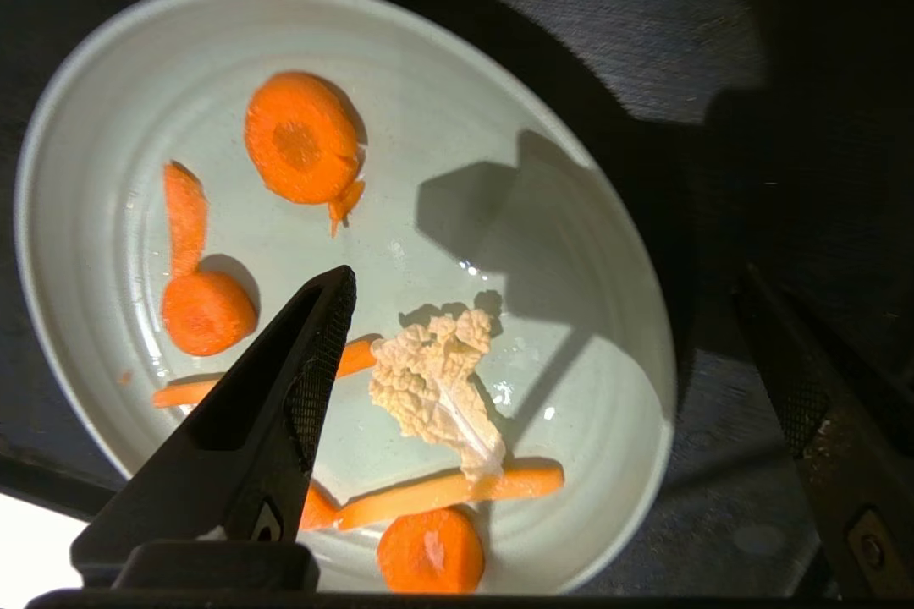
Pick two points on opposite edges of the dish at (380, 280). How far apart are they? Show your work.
Actual size ≈ 19.6 cm
Edge pixels: (20, 162), (673, 376)
Size in pixels = √((673 − 20)² + (376 − 162)²) = 687 px
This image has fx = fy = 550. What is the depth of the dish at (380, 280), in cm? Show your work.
Distance from the camera = focal length × actual size / size in pixels = 550 × 19.6 / 687 = 15.7 cm
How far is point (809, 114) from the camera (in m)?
0.132
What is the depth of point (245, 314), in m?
0.181
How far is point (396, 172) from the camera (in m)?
0.158
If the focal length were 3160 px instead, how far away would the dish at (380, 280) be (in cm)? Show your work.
Distance from the camera = focal length × actual size / size in pixels = 3160 × 19.6 / 687 = 90.2 cm
